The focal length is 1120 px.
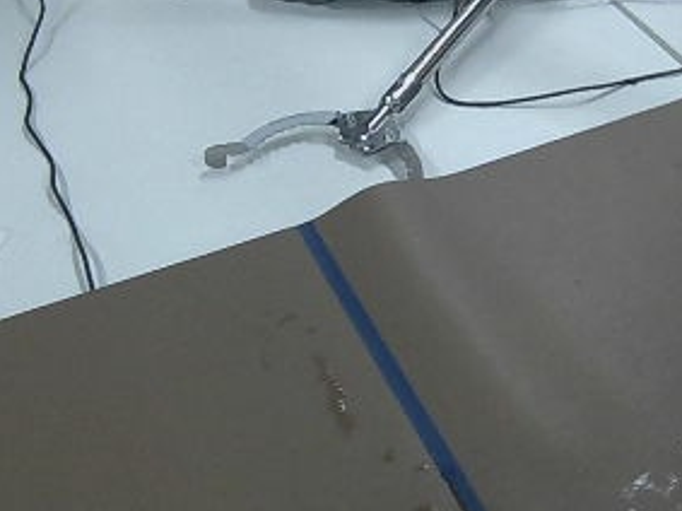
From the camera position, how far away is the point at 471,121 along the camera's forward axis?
0.860m

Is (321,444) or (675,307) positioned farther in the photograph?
(675,307)

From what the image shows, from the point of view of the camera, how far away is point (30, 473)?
0.515 metres

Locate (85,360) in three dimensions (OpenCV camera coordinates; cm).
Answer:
(-12.5, 5.1, 57.0)

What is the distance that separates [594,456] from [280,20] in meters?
0.637

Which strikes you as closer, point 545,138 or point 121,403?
point 121,403

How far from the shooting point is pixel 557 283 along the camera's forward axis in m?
0.615

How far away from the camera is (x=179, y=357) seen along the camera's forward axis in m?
0.571

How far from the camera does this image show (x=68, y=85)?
955 millimetres

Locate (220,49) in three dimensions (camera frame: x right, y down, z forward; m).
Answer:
(-0.106, -0.183, 1.006)

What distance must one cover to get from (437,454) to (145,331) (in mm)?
166

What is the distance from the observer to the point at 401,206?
666 millimetres

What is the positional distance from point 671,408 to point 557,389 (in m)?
0.056

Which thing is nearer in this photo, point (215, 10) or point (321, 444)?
point (321, 444)

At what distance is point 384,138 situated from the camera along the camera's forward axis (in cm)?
85.6

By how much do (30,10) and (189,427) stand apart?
0.647 m

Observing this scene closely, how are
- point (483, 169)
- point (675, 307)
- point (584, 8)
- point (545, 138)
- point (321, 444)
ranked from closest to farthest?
point (321, 444), point (675, 307), point (483, 169), point (545, 138), point (584, 8)

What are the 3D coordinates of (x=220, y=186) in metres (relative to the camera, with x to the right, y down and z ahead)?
(-0.090, -0.052, 0.855)

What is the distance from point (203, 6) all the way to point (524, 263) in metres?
0.547

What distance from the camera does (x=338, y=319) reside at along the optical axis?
592mm

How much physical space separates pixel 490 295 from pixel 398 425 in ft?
0.352

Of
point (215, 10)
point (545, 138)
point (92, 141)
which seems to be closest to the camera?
point (545, 138)

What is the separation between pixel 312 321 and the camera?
592mm
